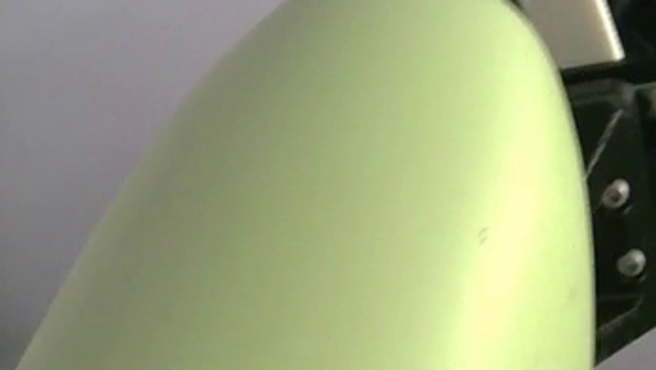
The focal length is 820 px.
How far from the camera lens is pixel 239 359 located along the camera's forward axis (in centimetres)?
8.7

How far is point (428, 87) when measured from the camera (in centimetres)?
12.0

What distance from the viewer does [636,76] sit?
210 millimetres

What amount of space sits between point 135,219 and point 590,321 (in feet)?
0.216

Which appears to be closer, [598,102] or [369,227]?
[369,227]

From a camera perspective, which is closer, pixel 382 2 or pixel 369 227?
pixel 369 227

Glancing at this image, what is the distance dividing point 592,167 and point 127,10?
0.554 meters

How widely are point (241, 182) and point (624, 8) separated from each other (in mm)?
205

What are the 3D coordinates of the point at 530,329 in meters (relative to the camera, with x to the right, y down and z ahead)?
(0.025, 0.018, 0.099)

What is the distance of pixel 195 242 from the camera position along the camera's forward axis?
10.1 centimetres

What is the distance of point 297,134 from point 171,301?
0.096 ft

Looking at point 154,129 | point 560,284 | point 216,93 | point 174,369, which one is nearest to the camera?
point 174,369

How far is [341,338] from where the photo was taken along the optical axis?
0.088m

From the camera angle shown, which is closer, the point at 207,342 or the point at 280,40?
the point at 207,342

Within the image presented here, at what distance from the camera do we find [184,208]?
0.106 metres

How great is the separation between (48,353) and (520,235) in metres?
0.061

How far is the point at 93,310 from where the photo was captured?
100 millimetres

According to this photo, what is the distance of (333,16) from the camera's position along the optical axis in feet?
0.447

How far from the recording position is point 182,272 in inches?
3.84

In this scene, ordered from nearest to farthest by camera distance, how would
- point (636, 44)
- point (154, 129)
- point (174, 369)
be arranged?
point (174, 369) → point (636, 44) → point (154, 129)

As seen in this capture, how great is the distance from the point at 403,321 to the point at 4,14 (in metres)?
0.677

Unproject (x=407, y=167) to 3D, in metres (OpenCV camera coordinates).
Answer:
(0.011, -0.002, 0.107)

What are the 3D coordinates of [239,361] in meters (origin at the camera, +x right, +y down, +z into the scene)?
(-0.009, 0.019, 0.087)
